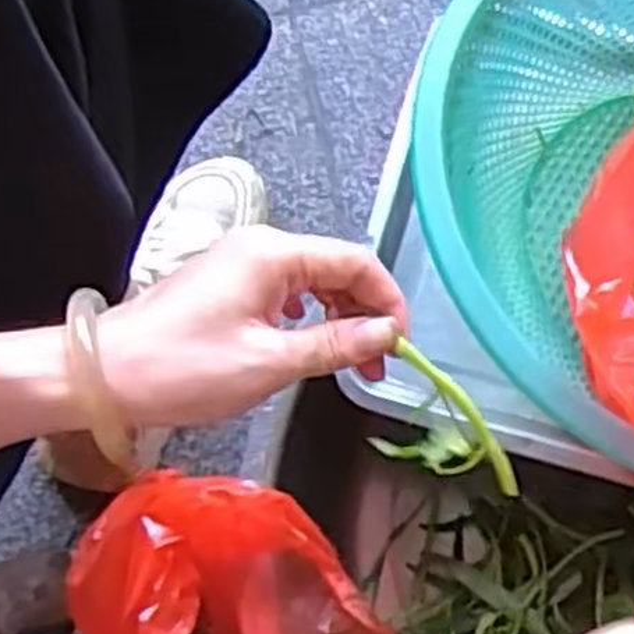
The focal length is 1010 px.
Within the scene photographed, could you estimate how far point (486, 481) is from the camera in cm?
70.3

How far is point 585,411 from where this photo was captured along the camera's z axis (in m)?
0.46

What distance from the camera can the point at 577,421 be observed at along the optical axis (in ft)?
1.50

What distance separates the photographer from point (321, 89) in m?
0.81

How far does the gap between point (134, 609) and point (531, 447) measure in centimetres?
22.7

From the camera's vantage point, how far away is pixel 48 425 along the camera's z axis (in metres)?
0.36

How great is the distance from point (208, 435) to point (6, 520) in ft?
0.47

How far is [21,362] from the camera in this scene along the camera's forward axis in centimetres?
36.0

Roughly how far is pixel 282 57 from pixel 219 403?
20.12 inches

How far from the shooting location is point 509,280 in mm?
594

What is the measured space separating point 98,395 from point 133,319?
0.03 meters

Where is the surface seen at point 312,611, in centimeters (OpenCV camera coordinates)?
(0.0, 15.6, 57.9)

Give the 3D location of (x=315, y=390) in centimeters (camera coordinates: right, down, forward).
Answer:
(0.1, 4.8, 70.6)

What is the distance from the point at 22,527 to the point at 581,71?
19.07 inches

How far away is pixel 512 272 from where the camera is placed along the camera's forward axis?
59.7 centimetres

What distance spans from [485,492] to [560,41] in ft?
1.01

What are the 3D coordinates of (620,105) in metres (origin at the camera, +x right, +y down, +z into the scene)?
(0.198, -0.137, 0.633)

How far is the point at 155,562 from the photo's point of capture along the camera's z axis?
544 mm
